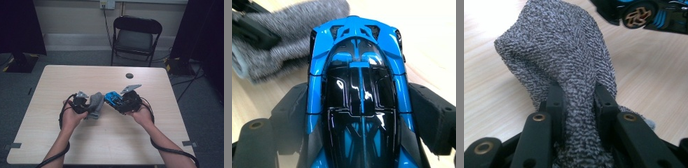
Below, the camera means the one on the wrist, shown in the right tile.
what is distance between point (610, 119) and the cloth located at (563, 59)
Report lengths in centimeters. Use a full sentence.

In the real scene, point (610, 119) and the cloth located at (563, 59) are separated by 4.4 centimeters, point to point.

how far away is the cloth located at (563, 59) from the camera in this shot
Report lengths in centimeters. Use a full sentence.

In this image, the depth of the cloth located at (563, 59) is roughly 9.2 centimeters.

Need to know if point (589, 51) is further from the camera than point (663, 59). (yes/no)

No.

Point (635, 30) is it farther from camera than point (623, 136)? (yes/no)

Yes.

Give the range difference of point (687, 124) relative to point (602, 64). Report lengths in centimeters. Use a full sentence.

The depth gap between point (602, 64) and the farther point (687, 124) is 8.7 centimeters.

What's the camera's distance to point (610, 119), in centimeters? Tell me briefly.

From the lens, point (610, 119) is about 7.6 centimeters away.

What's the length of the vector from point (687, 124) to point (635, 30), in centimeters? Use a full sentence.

A straight line from point (687, 124) to point (635, 30) would be 15.3 centimeters long.

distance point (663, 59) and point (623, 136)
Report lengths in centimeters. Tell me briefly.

Point (663, 59) and point (623, 136) are 21.3 centimeters apart.

